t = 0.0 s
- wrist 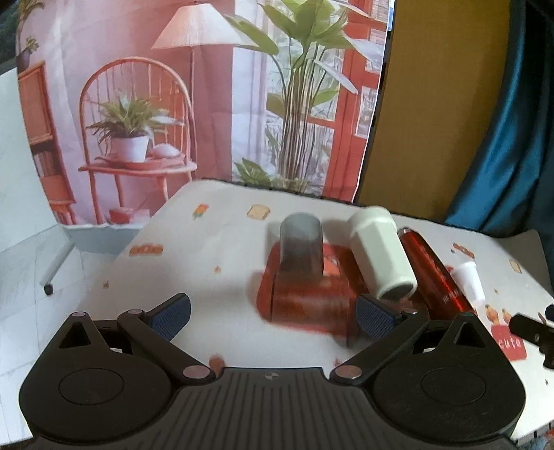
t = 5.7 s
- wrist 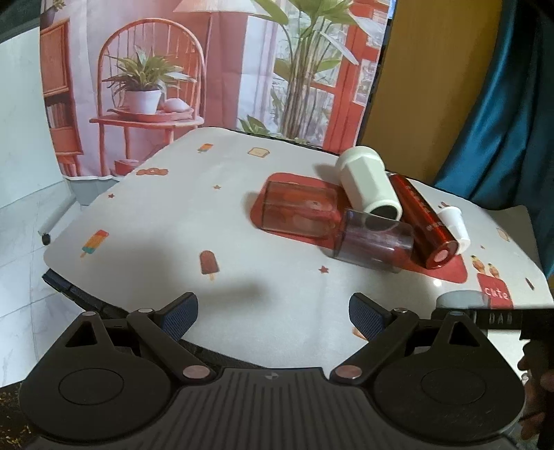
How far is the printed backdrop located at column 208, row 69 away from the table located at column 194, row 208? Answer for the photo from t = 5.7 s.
53.6 centimeters

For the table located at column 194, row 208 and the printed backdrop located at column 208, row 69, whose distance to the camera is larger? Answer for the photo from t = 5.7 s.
the printed backdrop

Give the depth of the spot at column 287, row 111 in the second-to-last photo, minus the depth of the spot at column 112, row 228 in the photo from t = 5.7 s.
32.2 centimeters

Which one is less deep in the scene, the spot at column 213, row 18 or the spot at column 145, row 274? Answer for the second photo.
the spot at column 145, row 274

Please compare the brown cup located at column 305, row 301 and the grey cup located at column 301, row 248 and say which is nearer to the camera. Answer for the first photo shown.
the brown cup

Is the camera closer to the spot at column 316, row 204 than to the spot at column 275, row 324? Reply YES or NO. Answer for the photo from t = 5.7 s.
NO

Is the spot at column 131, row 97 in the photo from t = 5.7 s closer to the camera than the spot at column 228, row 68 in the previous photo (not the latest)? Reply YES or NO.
NO

